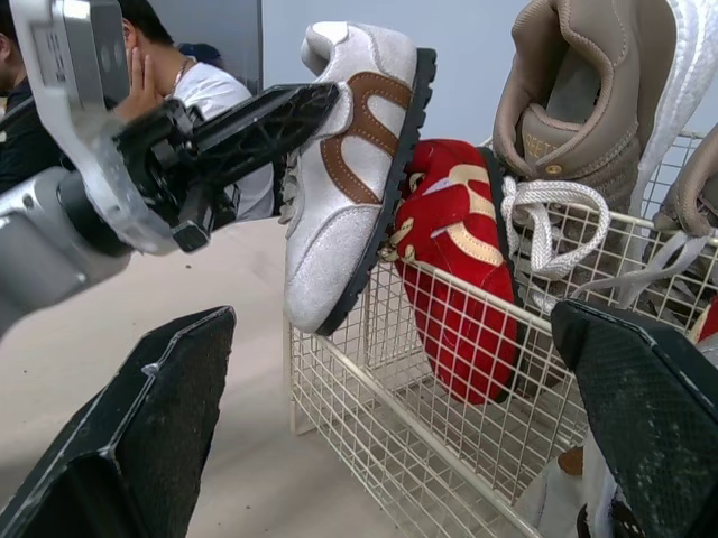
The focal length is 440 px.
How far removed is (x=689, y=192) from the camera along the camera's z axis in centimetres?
18.3

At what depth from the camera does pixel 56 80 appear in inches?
6.48

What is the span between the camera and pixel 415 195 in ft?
0.78

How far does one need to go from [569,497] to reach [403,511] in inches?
5.27

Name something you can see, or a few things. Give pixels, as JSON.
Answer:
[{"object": "person", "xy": [191, 90]}]

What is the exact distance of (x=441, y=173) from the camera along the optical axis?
0.24m

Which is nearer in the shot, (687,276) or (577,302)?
(577,302)

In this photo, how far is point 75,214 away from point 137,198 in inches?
1.31

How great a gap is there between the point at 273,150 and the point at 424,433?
0.549ft

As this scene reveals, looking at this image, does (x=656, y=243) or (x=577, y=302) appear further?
(x=656, y=243)

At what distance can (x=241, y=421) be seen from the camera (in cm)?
31.5

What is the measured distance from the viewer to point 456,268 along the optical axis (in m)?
0.24

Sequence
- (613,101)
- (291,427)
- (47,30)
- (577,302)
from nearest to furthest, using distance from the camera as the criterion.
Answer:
(577,302)
(47,30)
(613,101)
(291,427)

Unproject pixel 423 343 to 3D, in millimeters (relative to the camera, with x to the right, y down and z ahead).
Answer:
(37, 42, 258)

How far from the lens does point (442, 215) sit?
23.4cm

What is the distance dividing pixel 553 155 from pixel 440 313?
10.4 cm

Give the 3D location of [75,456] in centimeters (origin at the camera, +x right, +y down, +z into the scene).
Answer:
(-3.6, 2.3, 5.5)

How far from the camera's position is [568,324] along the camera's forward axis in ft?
0.31
